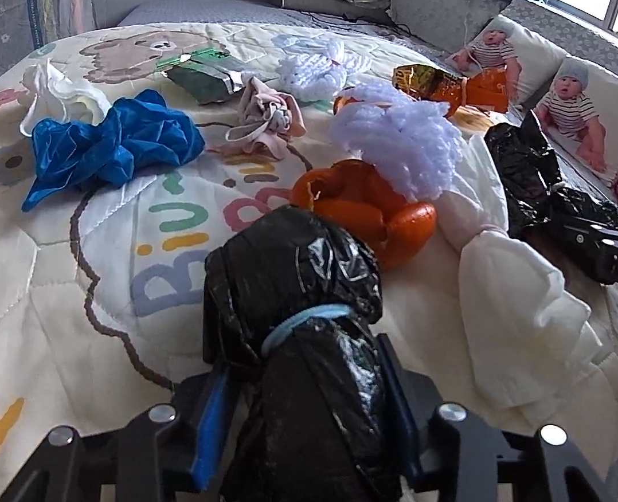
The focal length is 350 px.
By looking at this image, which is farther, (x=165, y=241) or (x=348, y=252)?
(x=165, y=241)

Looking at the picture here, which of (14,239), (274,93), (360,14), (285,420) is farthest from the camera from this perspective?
(360,14)

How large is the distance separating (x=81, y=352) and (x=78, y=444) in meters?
0.060

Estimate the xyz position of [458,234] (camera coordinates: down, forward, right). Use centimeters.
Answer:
(-0.9, 16.9, 7.6)

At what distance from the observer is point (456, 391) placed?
12.3cm

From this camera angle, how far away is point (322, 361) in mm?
88

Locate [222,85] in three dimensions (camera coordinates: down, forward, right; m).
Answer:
(-0.139, 0.266, -0.072)

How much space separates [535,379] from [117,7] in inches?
91.40

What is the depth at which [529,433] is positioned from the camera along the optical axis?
0.109 meters

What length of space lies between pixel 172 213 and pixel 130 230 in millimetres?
23

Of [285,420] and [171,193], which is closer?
[285,420]

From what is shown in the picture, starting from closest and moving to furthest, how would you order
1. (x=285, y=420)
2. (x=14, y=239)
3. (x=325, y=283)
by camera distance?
1. (x=285, y=420)
2. (x=325, y=283)
3. (x=14, y=239)

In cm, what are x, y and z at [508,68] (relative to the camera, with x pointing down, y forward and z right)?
(-67.4, 101.6, 73.2)

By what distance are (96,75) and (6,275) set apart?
0.282 metres

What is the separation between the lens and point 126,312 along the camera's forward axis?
0.126m

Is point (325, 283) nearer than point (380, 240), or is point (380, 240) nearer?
point (325, 283)

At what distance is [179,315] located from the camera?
13.0 cm

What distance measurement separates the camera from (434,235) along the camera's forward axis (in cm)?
18.7

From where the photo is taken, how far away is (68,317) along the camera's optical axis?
4.64 inches

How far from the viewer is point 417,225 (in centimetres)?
14.9

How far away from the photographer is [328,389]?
0.083 m

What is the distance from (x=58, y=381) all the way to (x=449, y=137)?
0.645 ft

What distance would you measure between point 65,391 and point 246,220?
0.380 feet
